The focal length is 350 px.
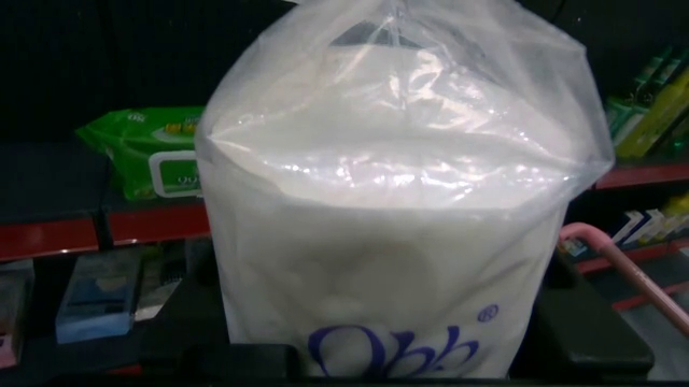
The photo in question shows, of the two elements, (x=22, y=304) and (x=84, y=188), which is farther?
(x=22, y=304)

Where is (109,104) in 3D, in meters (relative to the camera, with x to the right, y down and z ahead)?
(-0.380, -0.145, 0.573)

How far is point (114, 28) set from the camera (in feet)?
1.679

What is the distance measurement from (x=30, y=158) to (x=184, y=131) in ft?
0.732

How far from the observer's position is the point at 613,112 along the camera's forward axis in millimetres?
672

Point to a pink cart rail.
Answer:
(635, 273)

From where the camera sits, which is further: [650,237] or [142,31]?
[650,237]

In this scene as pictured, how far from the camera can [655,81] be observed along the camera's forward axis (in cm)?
63.8

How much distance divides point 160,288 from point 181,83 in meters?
0.397

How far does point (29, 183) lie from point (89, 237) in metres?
0.096

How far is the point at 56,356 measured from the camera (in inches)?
24.47

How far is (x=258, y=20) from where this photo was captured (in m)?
0.561

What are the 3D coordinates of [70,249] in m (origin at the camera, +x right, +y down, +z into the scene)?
(-0.299, 0.062, 0.387)

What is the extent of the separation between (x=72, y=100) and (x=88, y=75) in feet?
0.167

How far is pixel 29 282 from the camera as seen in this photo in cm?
66.7

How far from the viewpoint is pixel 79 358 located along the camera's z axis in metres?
0.627

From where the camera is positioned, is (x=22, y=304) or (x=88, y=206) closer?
(x=88, y=206)

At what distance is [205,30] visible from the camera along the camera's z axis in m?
0.549
